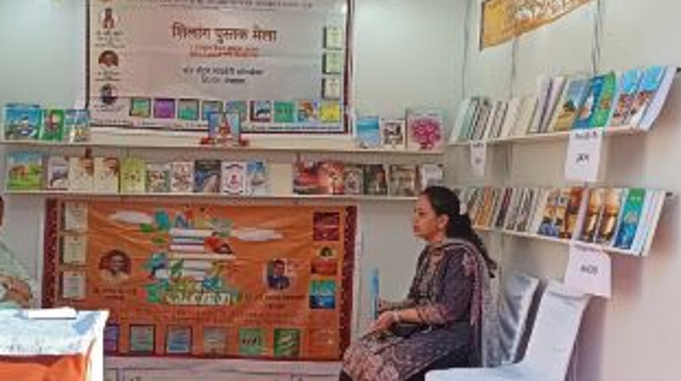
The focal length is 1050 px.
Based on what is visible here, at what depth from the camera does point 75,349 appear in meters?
3.08

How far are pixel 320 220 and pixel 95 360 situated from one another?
3775mm

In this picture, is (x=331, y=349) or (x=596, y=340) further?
(x=331, y=349)

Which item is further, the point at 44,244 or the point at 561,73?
the point at 44,244

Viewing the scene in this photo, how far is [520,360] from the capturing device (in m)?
5.26

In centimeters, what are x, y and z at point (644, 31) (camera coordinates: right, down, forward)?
(126, -66, 443)

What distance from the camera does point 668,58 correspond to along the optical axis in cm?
419

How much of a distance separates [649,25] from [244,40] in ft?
10.6

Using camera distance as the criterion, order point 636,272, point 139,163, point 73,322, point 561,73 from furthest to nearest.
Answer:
point 139,163
point 561,73
point 636,272
point 73,322

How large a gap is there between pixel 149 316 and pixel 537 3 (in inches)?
128

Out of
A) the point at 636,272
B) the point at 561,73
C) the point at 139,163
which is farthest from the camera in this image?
the point at 139,163

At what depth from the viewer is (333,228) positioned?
282 inches

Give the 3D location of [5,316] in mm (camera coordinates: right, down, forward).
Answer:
(-1111, 417, 3425)

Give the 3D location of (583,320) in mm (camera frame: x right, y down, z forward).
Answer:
(1116, 600, 4851)

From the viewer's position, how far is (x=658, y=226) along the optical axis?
4.16 meters

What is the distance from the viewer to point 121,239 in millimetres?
7011

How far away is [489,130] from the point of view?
19.9 ft

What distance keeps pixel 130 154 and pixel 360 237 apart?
1.66 meters

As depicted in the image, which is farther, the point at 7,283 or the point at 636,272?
the point at 7,283

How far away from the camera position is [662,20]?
4.26 metres

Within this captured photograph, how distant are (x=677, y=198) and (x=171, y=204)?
3853 mm

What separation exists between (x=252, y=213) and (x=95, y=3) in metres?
1.74

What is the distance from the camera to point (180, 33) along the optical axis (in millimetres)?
6945
